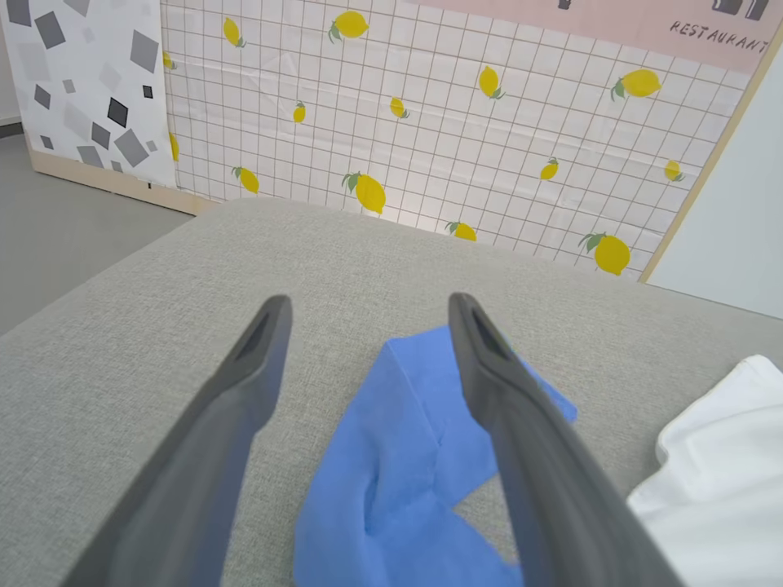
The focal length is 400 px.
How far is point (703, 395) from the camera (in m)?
0.29
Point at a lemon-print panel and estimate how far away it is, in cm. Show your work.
Position in the image: (444, 121)
Edges: (161, 71), (698, 174)
Size in pixels = √((698 − 161)² + (174 − 71)²) = 547 px
Actual size ≈ 124.4 cm
Distance from the camera = focal length × actual size / size in pixels = 400 × 124.4 / 547 = 91.0 cm
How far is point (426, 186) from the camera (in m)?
0.96
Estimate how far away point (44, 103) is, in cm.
112.1
